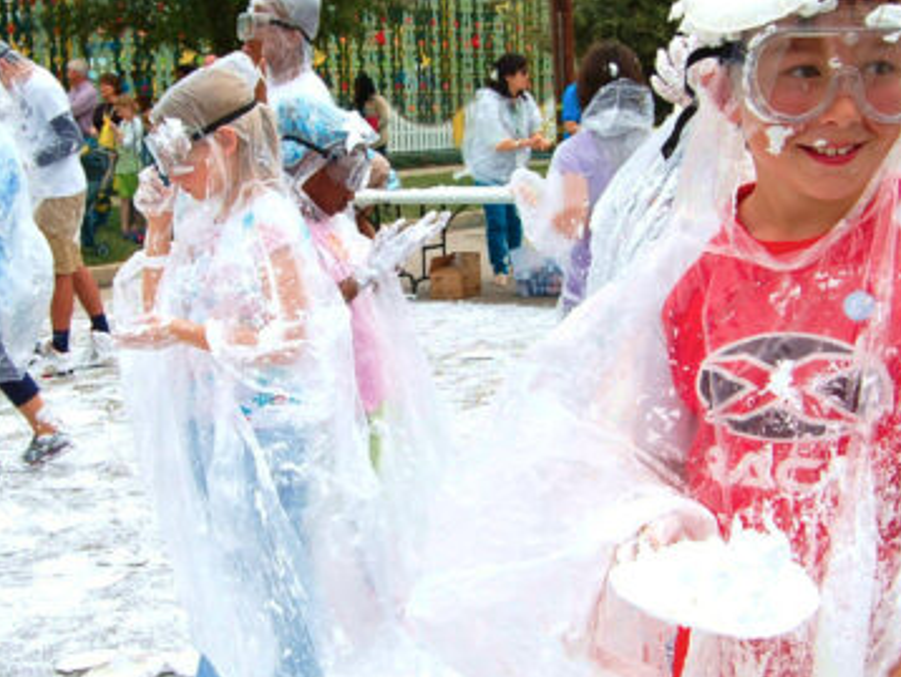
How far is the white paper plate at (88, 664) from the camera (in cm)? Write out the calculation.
Edge pixels: (54, 669), (115, 658)
Actual size ≈ 16.9 cm
Apparent size = sqrt((115 - 54)^2 + (669 - 658)^2) = 62 px
Focal length ≈ 1210 px
Distance = focal length * actual size / apparent size = 1210 * 16.9 / 62 = 329.8 cm
